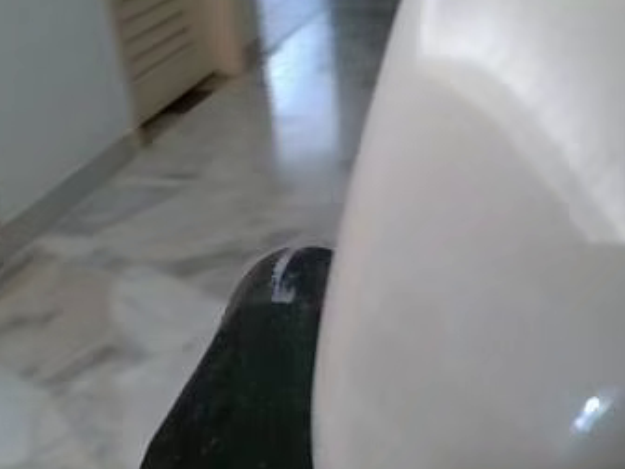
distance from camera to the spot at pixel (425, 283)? 6.5 centimeters
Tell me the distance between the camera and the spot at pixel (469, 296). 6.3 centimeters
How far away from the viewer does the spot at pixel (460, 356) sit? 6.4 centimeters
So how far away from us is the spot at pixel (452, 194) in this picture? 6.3 centimeters
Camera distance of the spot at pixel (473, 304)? 6.3 centimeters
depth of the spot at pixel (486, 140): 6.1 centimeters
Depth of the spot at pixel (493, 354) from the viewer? 6.2 centimeters
